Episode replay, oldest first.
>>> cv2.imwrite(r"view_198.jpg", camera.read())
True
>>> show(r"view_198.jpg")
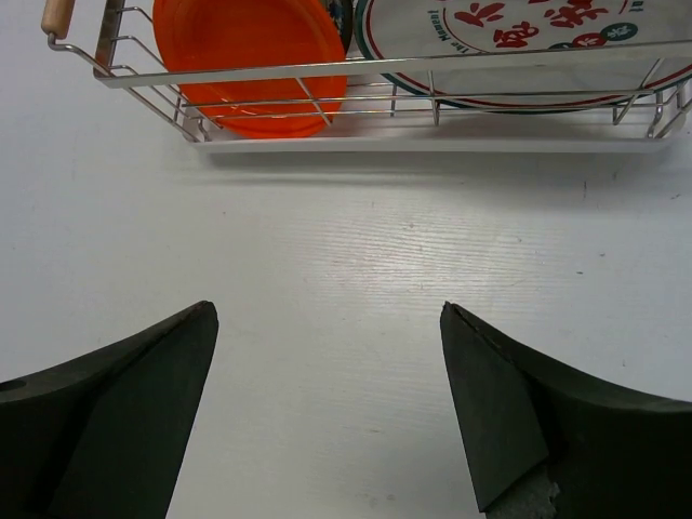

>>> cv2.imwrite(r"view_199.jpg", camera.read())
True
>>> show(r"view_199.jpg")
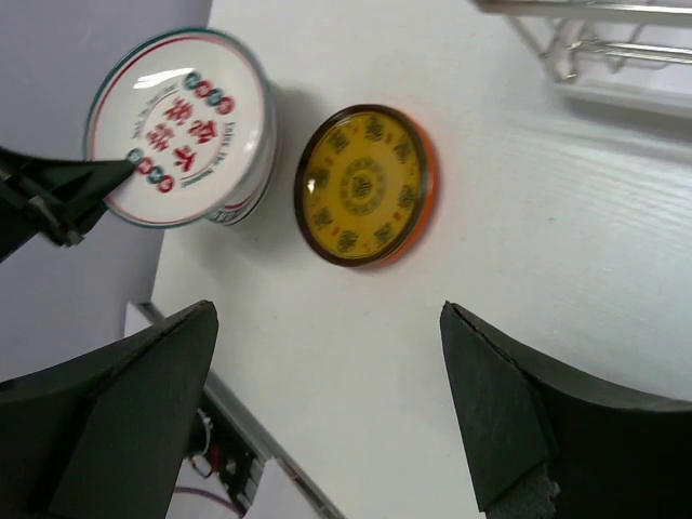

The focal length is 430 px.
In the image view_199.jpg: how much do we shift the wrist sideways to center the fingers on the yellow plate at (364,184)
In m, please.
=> right by 0.022 metres
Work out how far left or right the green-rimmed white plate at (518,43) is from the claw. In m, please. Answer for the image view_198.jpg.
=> right by 0.111 metres
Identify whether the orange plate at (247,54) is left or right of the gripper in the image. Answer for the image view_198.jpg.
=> left
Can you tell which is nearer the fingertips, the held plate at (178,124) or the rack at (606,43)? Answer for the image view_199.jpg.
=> the rack
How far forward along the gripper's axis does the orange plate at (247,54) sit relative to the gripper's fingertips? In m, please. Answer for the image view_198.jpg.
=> 0.246 metres
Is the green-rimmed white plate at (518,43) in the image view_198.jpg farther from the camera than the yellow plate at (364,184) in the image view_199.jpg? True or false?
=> false
